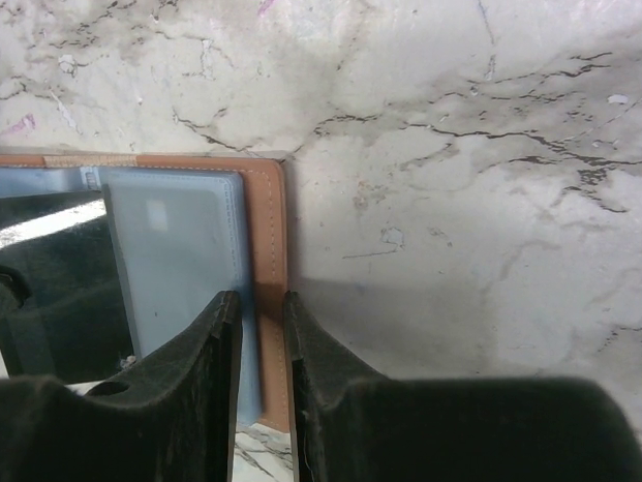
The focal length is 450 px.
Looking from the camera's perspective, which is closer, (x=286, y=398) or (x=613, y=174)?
(x=613, y=174)

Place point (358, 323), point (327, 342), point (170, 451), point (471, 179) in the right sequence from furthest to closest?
1. point (358, 323)
2. point (471, 179)
3. point (327, 342)
4. point (170, 451)

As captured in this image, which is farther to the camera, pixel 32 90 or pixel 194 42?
pixel 32 90

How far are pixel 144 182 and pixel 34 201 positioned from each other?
0.056 m

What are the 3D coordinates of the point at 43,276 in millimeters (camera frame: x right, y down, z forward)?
(-113, 15, 172)

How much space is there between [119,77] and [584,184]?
5.68 inches

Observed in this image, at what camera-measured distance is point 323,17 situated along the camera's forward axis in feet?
0.401

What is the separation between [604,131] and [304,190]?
0.078 meters

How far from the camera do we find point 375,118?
0.127 metres

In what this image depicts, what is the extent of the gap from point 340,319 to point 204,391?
0.083 metres

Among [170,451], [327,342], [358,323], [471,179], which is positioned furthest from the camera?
[358,323]

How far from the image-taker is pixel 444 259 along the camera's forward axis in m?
0.135

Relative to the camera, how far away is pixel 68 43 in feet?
0.492

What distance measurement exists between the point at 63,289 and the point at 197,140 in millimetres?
86

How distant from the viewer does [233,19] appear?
130 mm

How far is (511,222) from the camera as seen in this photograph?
0.126 m

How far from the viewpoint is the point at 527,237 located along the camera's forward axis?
0.126 meters

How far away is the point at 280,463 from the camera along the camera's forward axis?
18.8 centimetres

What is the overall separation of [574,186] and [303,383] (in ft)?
0.286

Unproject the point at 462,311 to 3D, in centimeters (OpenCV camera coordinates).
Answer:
(4.2, 2.1, 13.9)

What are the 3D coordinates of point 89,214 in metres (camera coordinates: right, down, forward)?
(-0.088, -0.010, 0.163)

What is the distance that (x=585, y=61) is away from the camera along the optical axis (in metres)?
0.109

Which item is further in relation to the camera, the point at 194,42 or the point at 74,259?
the point at 74,259
